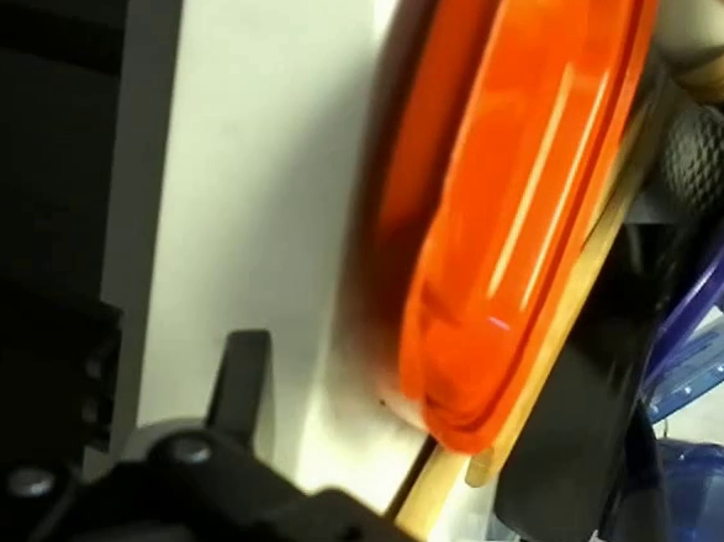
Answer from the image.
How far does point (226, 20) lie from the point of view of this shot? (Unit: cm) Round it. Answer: roughly 16 cm
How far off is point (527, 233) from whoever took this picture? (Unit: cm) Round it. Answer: roughly 26 cm
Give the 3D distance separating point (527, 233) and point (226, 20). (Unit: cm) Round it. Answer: roughly 13 cm
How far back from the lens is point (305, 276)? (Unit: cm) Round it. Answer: roughly 17 cm
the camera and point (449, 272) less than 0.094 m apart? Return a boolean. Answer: false
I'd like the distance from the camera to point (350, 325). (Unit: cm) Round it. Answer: roughly 17 cm
